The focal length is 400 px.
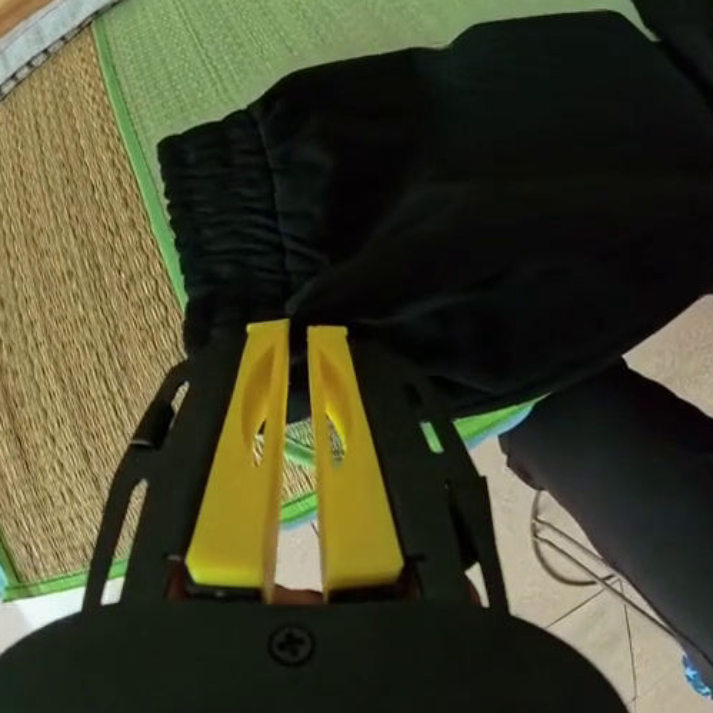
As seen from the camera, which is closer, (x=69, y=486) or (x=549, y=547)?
(x=69, y=486)

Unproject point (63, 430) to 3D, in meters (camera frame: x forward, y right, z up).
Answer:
(0.361, -0.320, -0.086)

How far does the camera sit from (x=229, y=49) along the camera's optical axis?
15.91 inches

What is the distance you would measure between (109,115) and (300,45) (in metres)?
0.264

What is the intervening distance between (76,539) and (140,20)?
703mm

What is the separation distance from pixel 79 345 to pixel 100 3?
1.709 ft

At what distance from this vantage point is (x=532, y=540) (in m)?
1.175

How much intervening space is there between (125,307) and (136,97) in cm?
28.1

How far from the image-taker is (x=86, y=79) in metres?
0.389

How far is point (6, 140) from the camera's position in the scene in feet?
1.224

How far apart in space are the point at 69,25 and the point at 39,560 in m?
0.750

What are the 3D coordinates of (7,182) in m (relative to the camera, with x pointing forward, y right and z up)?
(0.373, -0.463, 0.238)

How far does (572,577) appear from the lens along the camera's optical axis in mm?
1186

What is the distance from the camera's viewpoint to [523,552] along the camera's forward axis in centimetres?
117.3

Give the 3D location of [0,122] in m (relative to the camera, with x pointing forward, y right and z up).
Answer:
(0.373, -0.515, 0.353)

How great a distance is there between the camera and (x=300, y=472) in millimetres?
376

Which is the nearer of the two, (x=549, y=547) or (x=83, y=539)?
(x=83, y=539)

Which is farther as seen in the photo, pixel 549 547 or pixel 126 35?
pixel 549 547

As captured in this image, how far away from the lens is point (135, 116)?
39.0 cm

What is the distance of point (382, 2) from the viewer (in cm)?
42.5

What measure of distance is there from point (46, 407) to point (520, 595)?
1.430 m
